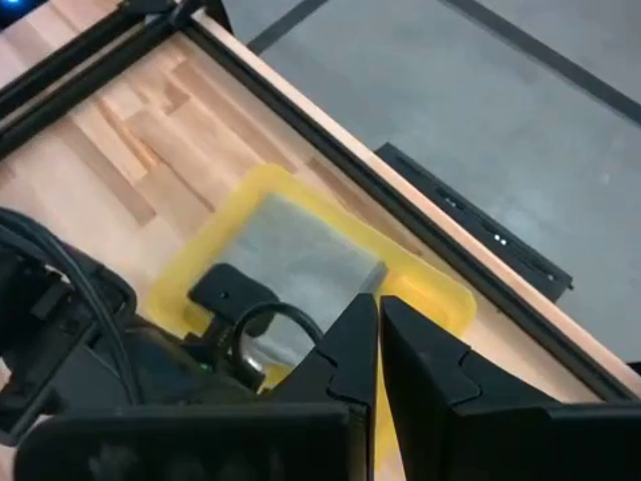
How far does the surface at (x=560, y=368) sit from the surface at (x=363, y=78)? Reply in plain English. Answer: Approximately 136.9 cm.
closer one? the surface at (x=589, y=301) / the surface at (x=506, y=88)
Reply in plain English. Answer: The surface at (x=589, y=301).
50 cm — is the surface at (x=508, y=235) closer than that to the camera? Answer: nope
camera to the surface at (x=363, y=78) distance pls
Reply in plain English. Answer: Estimated at 157.3 cm.
From the camera, how far is the surface at (x=235, y=285)? Reply in plain English. Answer: Depth: 34.9 cm.
